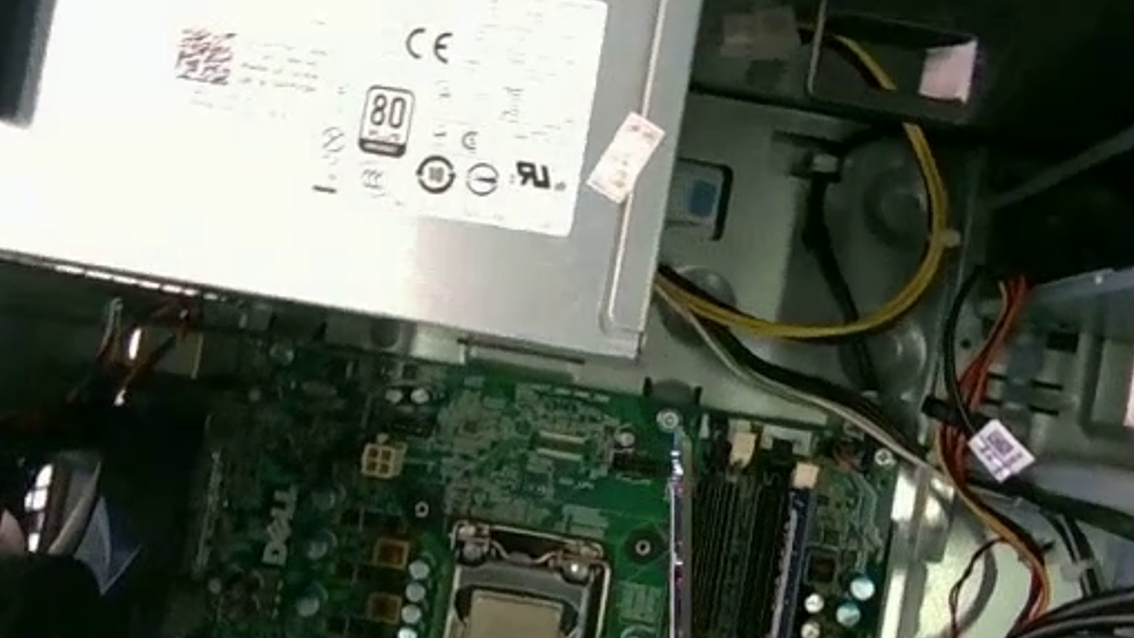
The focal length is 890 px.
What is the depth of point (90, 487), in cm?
21.5
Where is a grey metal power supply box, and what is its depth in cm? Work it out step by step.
Location: (342, 88)
Endpoints: (48, 31), (675, 139)
Span in pixels = sqrt((675 - 48)**2 + (139 - 31)**2) = 636 px
Actual span ~ 11.4 cm
Distance = focal length * actual span / span in pixels = 890 * 11.4 / 636 = 16.0 cm
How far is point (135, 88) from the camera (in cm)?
15.7
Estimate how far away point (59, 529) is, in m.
0.21
